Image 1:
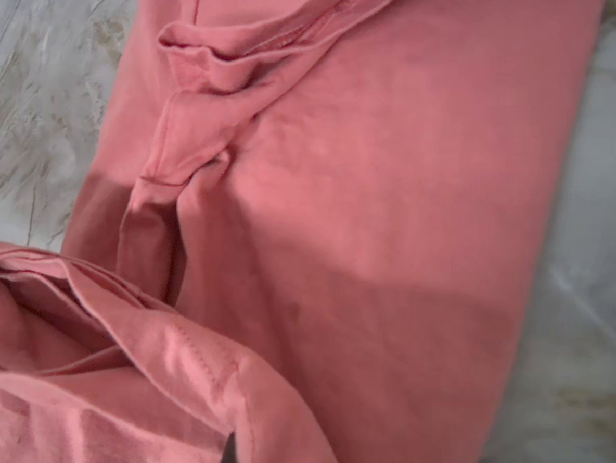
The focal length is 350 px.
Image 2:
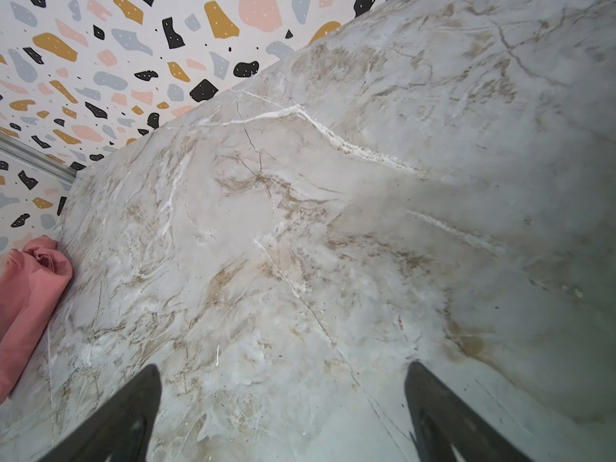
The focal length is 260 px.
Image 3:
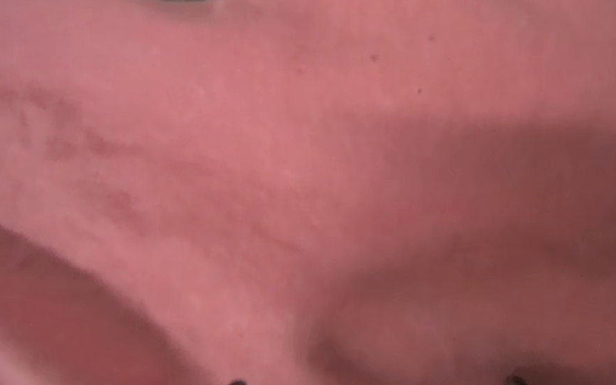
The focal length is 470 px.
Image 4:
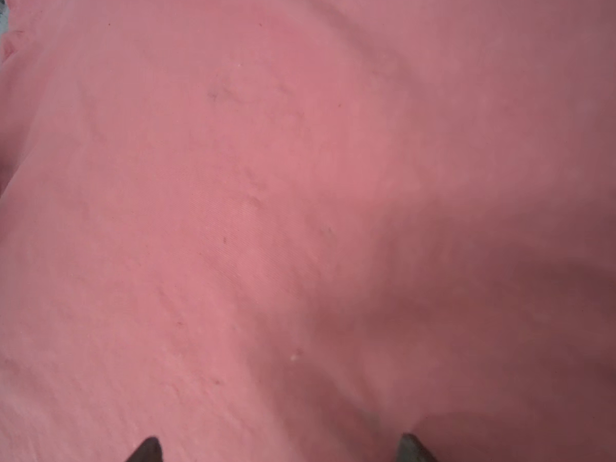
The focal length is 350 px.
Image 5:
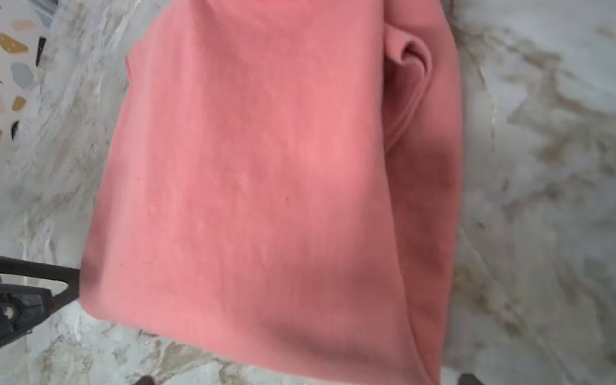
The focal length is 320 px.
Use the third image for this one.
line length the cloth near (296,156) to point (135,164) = 54 millimeters
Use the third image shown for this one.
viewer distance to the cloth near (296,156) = 124 millimeters
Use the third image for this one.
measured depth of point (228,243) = 132 millimeters
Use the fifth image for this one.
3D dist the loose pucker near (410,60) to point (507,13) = 58 millimeters
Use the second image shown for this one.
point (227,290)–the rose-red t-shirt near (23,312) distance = 440 millimeters
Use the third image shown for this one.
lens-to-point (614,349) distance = 88 millimeters
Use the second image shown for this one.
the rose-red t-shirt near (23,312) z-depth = 412 millimeters
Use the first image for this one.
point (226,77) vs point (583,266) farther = Point (226,77)
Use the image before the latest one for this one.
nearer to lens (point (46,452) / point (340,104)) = Point (340,104)
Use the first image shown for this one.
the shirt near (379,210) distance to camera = 125 millimeters
